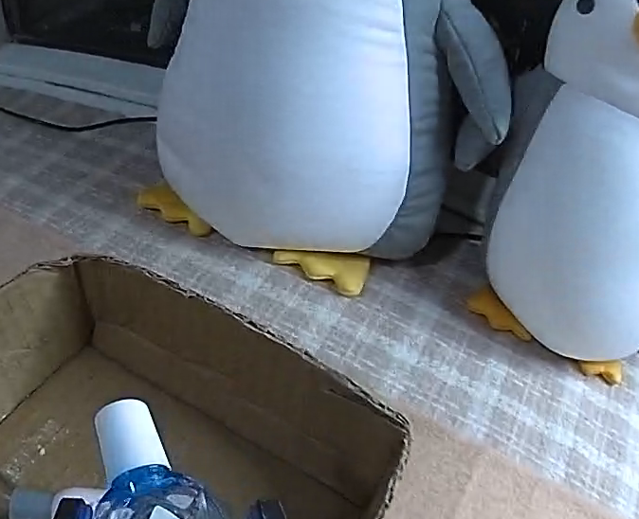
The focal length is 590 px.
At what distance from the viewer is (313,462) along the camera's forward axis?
0.230 m

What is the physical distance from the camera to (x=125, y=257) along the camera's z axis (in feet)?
1.086

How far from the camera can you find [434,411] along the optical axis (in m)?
0.283

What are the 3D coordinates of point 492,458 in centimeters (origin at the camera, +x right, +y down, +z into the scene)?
(8.7, 9.0, 26.3)

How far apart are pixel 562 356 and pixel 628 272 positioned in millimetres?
81

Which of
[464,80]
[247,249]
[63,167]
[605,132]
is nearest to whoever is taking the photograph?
[605,132]

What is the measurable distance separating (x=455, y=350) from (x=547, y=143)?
12.2cm

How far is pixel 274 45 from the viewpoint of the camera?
273 mm

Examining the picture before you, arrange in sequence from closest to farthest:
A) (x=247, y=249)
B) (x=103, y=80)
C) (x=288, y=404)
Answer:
(x=288, y=404) < (x=247, y=249) < (x=103, y=80)

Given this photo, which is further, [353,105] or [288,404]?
[353,105]

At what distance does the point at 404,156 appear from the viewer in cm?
30.1

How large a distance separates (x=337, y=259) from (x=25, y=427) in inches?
7.75

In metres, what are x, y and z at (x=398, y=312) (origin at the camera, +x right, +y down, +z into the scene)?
(0.045, 0.029, 0.332)

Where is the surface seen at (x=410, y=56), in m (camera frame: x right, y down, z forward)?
(0.049, -0.101, 0.278)

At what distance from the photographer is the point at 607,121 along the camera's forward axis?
0.251 metres

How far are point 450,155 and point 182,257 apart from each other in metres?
0.167

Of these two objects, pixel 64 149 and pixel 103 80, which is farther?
pixel 103 80

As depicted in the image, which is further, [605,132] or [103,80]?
[103,80]

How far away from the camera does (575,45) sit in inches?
9.99

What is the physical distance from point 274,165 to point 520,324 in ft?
0.546

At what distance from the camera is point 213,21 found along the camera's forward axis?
0.288 metres

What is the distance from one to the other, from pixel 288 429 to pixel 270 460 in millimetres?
18

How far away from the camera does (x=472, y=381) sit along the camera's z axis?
0.990 feet
